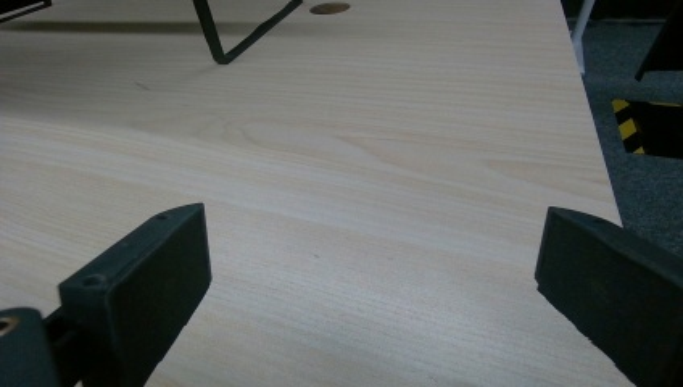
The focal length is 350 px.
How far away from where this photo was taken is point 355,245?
0.21 m

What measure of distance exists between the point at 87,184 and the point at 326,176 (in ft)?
0.62

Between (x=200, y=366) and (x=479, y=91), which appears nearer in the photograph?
(x=200, y=366)

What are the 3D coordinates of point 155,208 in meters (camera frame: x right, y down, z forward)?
(-0.131, 0.011, 0.246)

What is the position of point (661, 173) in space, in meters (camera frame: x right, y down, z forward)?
(1.101, -0.068, 1.196)

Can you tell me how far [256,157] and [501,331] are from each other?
0.20 metres

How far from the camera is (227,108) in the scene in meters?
0.34

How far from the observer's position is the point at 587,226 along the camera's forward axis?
0.08 m

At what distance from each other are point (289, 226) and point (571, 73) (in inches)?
11.93

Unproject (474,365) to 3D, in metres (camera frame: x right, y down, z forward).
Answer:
(0.059, 0.076, 0.155)

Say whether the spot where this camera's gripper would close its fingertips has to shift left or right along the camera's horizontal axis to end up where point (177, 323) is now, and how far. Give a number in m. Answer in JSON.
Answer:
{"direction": "left", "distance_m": 0.045}

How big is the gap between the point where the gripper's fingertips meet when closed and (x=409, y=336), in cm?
8.6

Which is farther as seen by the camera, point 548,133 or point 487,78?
point 487,78

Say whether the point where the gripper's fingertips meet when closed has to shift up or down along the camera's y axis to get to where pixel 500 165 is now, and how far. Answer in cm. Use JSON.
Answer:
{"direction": "up", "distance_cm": 2.6}

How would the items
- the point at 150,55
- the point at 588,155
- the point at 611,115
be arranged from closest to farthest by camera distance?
the point at 588,155, the point at 150,55, the point at 611,115

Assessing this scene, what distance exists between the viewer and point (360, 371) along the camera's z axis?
0.16 meters

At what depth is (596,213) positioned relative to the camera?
0.684ft

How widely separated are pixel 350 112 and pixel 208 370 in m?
0.23

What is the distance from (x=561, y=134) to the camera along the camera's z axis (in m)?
0.27

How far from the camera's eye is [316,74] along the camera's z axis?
14.63 inches

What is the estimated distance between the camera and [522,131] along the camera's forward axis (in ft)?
0.89

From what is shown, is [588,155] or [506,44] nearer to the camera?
[588,155]

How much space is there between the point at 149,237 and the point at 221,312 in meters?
0.13

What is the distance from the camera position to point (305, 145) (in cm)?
28.3

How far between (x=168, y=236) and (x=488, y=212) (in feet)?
0.63

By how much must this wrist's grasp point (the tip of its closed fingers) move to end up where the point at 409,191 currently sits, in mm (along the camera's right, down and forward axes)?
(38, -8, 124)

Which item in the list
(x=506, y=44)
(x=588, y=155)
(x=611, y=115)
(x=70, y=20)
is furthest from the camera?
(x=611, y=115)
